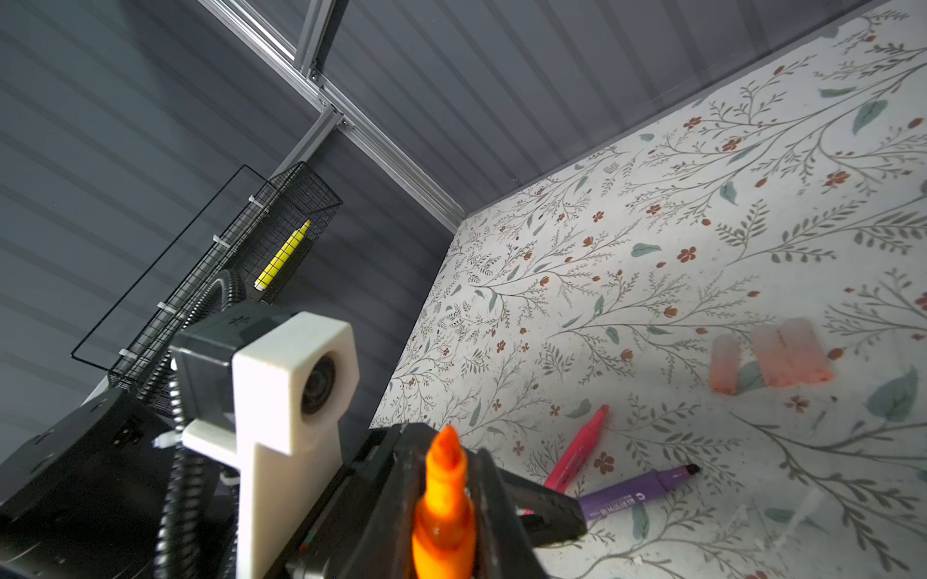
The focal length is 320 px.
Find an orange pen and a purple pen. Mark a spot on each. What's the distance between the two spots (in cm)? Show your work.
Orange pen: at (445, 505), depth ≈ 6.8 cm
Purple pen: at (638, 488), depth ≈ 23.5 cm
Difference across the image ≈ 17.0 cm
Depth difference = 23.5 - 6.8 = 16.7 cm
Total distance = sqrt(difference across the image^2 + depth difference^2) = sqrt(17.0^2 + 16.7^2) = 23.8 cm
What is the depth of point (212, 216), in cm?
56.9
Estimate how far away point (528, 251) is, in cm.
52.4
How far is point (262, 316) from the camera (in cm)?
10.9
